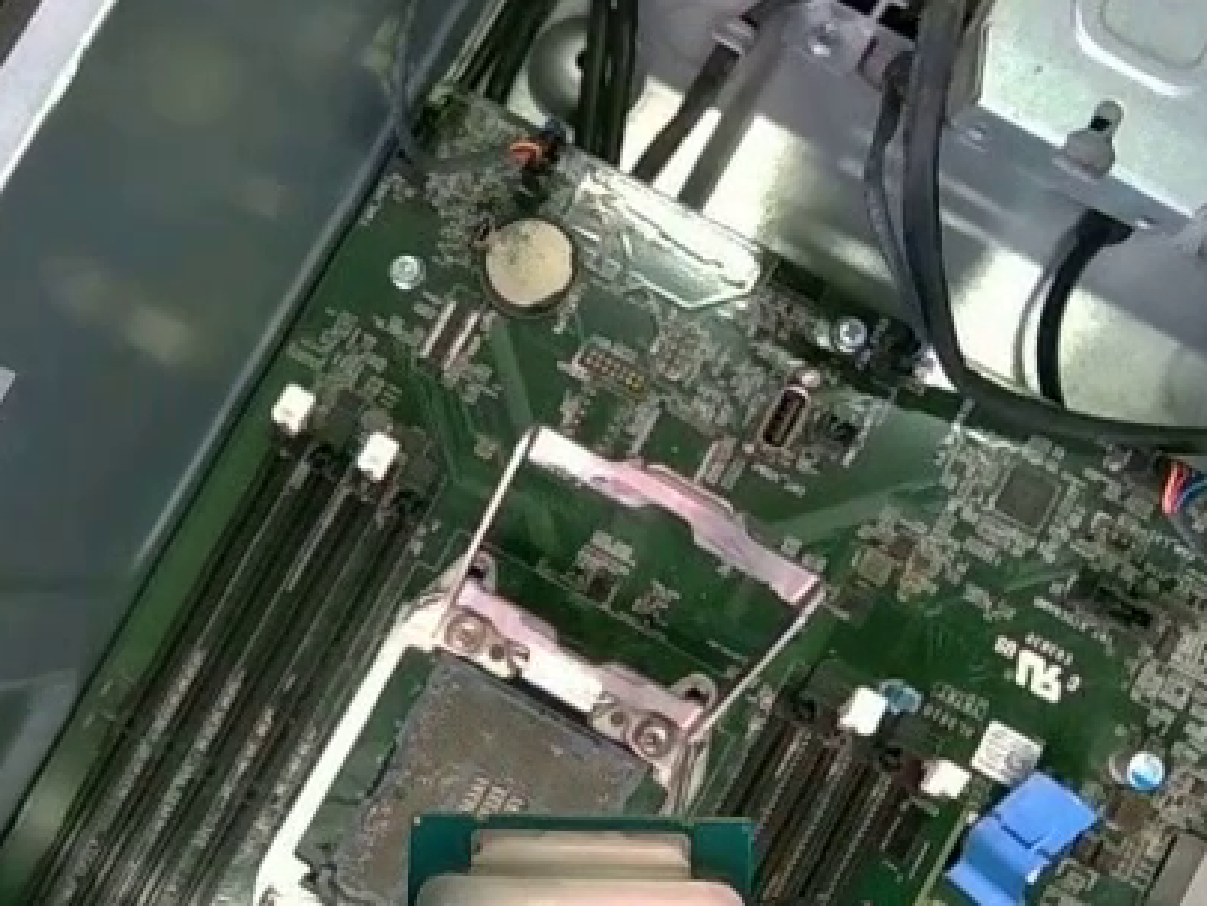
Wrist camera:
Question: What width must the gripper clear to close on the blue clip seen at (1035, 827) (millimetres)? Return JSON.
Answer: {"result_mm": 17}

Question: How long is the blue clip seen at (1035, 827) at its longest point (millimetres)? Return JSON.
Answer: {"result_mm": 31}

Question: Give me the depth of the blue clip seen at (1035, 827). Use millimetres. Return JSON.
Answer: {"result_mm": 254}

